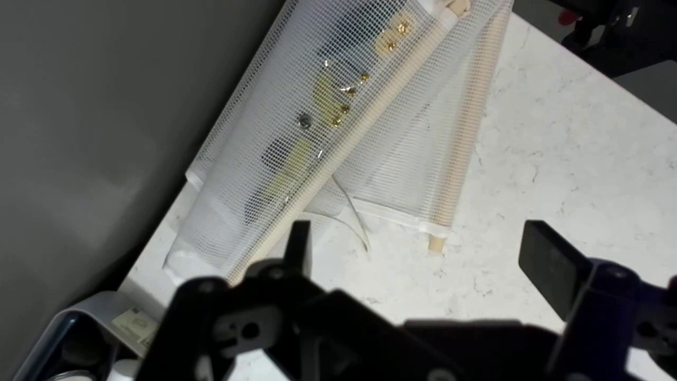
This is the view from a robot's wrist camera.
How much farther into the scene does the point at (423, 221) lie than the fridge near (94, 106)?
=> about 112 mm
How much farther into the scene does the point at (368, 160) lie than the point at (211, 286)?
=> about 228 mm
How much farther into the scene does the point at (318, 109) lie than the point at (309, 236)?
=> about 163 mm
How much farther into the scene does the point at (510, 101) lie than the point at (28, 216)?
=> about 80 mm
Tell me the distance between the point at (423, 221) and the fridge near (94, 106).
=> about 249 mm
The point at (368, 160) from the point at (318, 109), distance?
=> about 62 mm
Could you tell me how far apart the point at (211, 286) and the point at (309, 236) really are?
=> about 48 mm
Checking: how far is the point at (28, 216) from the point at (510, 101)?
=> about 346 mm
